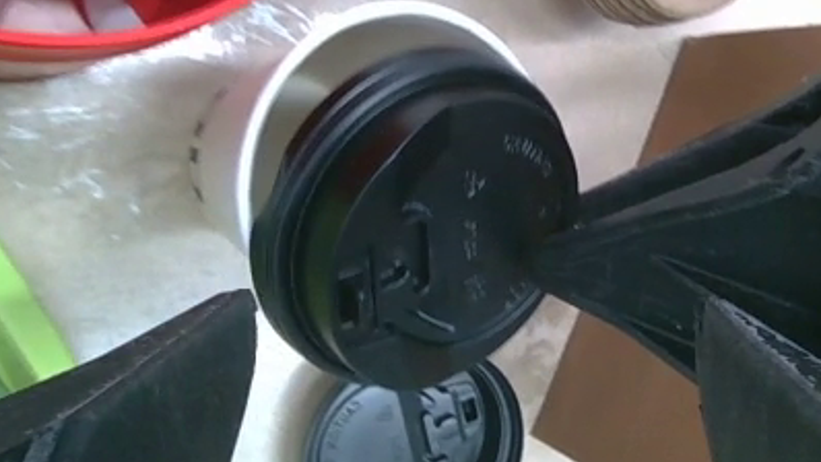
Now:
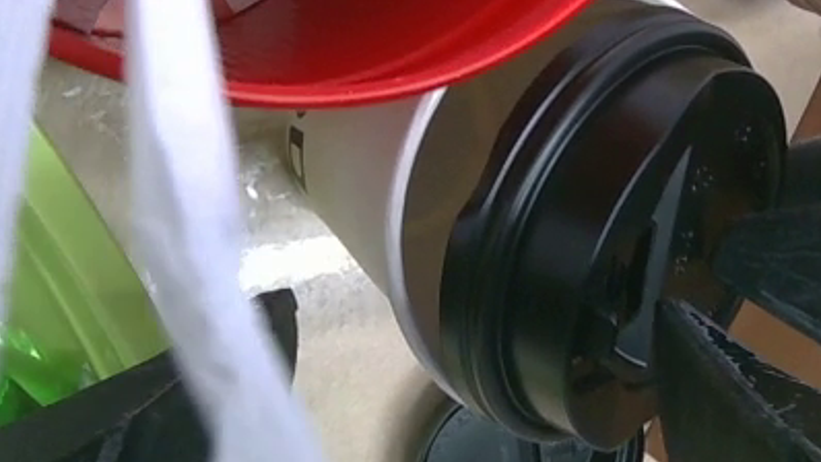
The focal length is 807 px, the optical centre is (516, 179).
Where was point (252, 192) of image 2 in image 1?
[134, 209]
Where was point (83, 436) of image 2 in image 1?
on the gripper
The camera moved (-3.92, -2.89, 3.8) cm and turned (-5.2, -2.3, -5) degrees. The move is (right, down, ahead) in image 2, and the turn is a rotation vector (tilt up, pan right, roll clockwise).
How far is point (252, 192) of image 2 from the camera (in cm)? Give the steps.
Same point in image 1: (134, 209)
Lens distortion: small
Corrected for the turn = (134, 209) rotated by (5.2, 2.3, 5) degrees = (174, 104)
Disparity in y = 104 - 192 = -88 px
Pixels from centre = 104 - 179 = -75 px
Depth = (focal length · move down - pixels from centre · move ahead) / disparity = (807 · (-2.89) - (-75) · 3.8) / (-88) = (-2332.23 - (-285)) / (-88) = -2047.23 / (-88) = 23.3 cm
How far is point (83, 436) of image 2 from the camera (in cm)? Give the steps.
Same point in image 1: it moves with the camera, so can't triangulate
Estimated depth ≈ 8.1 cm
